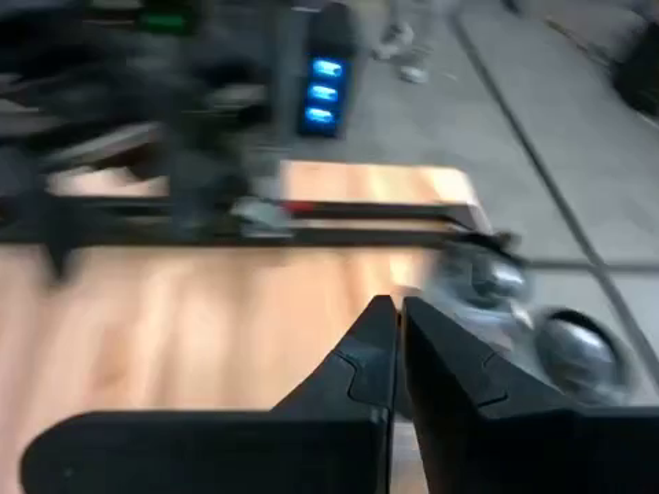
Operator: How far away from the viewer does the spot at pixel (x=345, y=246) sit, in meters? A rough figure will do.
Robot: Somewhere near 0.64 meters.
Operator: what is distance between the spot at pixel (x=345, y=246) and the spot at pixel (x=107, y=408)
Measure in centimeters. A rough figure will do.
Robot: roughly 34 centimeters
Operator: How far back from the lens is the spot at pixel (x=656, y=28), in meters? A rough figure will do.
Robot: Depth: 2.58 meters.
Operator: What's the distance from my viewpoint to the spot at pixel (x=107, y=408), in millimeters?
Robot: The depth is 461 millimeters.
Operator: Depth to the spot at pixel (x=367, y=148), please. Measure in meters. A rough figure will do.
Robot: Around 2.14 meters.
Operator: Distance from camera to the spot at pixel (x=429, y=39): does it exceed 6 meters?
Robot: No
